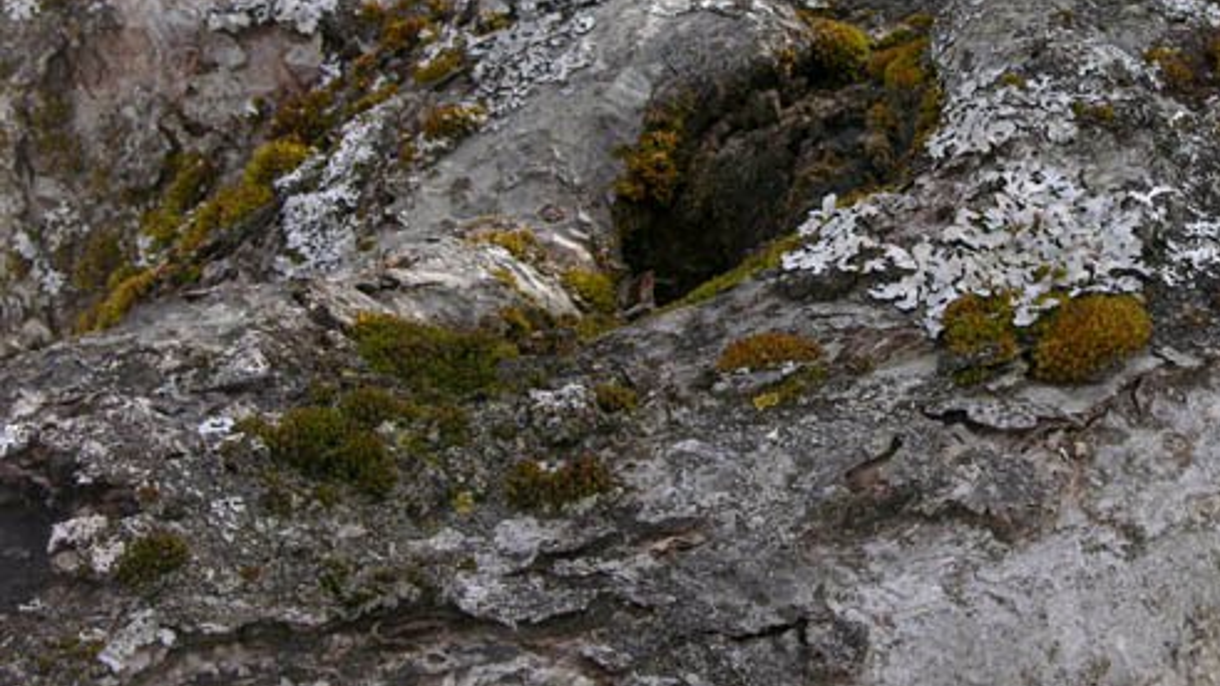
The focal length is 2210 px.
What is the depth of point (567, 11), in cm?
79.0
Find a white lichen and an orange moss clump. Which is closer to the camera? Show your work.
White lichen: at (329, 200), depth ≈ 72.6 cm
Orange moss clump: at (1092, 339), depth ≈ 58.5 cm
Depths: 58.5 < 72.6
Answer: orange moss clump
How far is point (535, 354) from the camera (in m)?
0.613
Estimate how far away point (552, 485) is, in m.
0.561
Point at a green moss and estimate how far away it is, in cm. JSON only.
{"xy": [359, 436], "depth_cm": 56.0}
